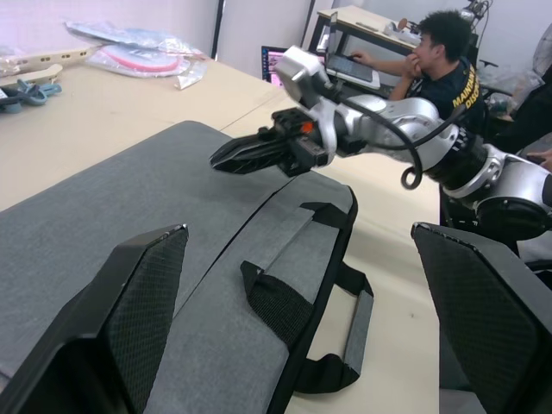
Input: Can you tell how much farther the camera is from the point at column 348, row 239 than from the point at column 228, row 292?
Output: approximately 12.7 centimetres
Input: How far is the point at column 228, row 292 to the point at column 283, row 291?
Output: approximately 4.7 centimetres
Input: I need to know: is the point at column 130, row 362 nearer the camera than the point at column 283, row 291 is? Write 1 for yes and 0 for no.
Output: 1
